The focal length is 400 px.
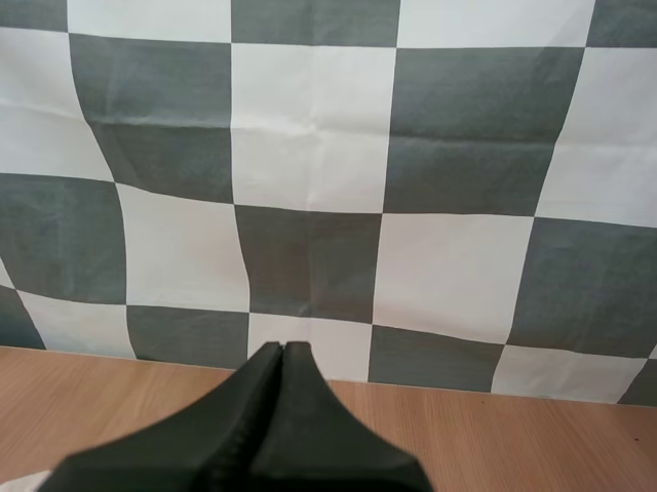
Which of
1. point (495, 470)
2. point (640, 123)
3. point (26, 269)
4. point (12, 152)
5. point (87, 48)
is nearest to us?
point (640, 123)

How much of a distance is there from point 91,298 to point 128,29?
32.3 centimetres

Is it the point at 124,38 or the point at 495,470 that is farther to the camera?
the point at 495,470

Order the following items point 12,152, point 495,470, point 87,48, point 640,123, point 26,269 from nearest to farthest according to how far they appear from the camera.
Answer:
point 640,123 < point 87,48 < point 495,470 < point 12,152 < point 26,269

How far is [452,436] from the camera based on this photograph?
0.442 m

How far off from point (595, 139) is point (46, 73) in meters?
0.532

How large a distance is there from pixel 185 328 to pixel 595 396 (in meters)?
0.524

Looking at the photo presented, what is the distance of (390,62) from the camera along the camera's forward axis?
35.4 cm

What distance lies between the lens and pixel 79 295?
0.502 meters

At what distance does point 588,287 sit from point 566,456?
18.5 cm

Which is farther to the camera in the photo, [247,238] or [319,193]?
[247,238]

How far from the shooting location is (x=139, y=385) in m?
0.481

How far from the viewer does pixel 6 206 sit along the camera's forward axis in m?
0.461

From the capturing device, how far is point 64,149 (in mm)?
428

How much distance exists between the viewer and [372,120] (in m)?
0.372

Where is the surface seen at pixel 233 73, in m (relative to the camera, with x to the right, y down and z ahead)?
(-0.091, -0.167, 0.372)

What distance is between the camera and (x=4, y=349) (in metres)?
0.524

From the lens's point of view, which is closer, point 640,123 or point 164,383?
point 640,123

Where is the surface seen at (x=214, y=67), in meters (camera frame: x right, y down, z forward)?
(-0.110, -0.173, 0.372)

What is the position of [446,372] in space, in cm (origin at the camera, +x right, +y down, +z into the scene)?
(14.5, 15.5, 49.9)

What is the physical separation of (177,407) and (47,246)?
252mm

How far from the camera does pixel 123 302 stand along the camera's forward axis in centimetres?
50.2

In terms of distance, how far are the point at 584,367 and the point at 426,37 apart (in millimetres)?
410
